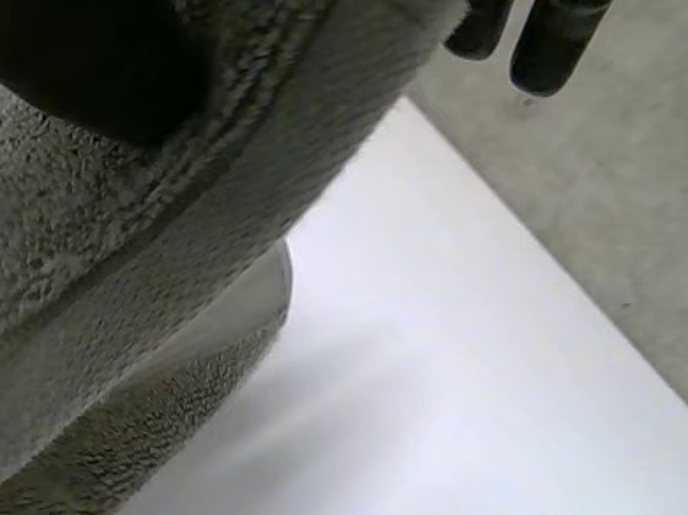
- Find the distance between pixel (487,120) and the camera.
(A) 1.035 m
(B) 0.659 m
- B
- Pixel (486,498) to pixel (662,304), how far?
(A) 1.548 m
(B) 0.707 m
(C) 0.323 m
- C
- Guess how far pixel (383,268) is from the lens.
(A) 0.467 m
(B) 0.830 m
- A
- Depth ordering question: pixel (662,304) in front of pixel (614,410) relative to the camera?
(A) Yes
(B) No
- B
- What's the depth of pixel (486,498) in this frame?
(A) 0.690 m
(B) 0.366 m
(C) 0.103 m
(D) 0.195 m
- B
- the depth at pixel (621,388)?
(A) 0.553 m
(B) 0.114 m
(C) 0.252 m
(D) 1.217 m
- A
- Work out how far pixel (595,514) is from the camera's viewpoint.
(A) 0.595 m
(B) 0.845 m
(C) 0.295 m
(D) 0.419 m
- D
